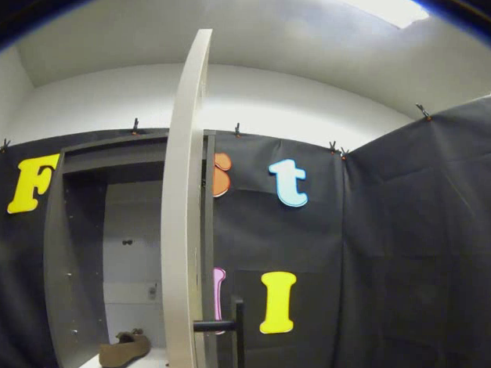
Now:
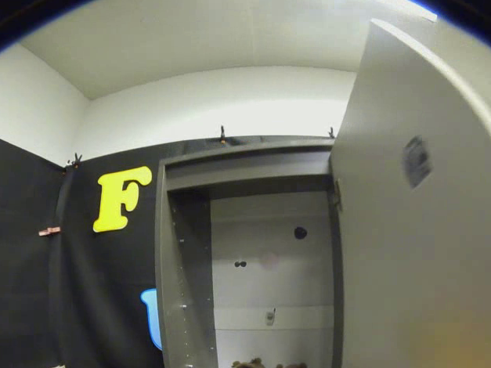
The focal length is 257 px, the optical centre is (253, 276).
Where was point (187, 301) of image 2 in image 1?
[74, 273]
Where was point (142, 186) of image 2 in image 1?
[53, 171]
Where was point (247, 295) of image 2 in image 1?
[132, 271]
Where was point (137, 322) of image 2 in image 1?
[39, 299]
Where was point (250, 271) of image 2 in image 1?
[136, 248]
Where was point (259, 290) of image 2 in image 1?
[143, 266]
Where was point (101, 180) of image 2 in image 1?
[21, 165]
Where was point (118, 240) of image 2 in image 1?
[28, 221]
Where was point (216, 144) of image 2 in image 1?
[126, 134]
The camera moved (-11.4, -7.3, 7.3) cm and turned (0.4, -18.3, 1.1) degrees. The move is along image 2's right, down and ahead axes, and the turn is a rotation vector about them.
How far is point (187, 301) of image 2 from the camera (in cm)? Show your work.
Same point in image 1: (74, 273)
Lens distortion: too large to triangulate
Depth ≈ 57.8 cm
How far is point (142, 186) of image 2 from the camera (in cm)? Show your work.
Same point in image 1: (53, 171)
Lens distortion: too large to triangulate
Depth ≈ 90.1 cm
